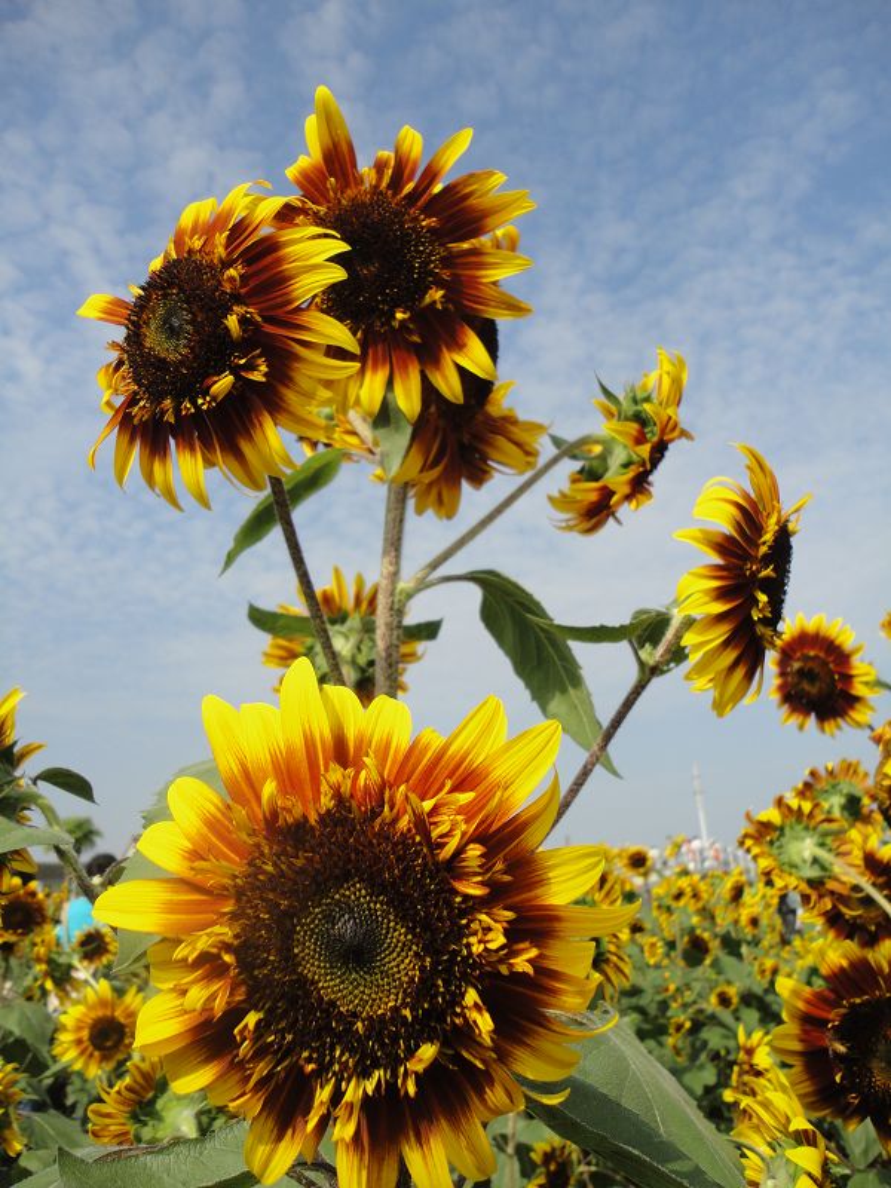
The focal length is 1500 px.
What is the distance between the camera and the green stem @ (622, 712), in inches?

Seen from the camera, the green stem @ (622, 712) lies at a depth of 25.0 in.

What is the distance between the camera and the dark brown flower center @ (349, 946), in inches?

Seen from the camera, the dark brown flower center @ (349, 946) lies at a depth of 19.0 in.

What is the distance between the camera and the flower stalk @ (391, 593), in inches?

Seen from the camera, the flower stalk @ (391, 593) lies at a depth of 26.1 in.

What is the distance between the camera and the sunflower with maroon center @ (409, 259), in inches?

Seen from the camera, the sunflower with maroon center @ (409, 259) lies at a depth of 24.8 in.

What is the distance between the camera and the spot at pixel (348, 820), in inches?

Seen from the camera, the spot at pixel (348, 820) lies at a depth of 19.1 in.

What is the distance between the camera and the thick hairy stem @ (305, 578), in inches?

Seen from the camera, the thick hairy stem @ (305, 578) lies at a depth of 23.6 in.

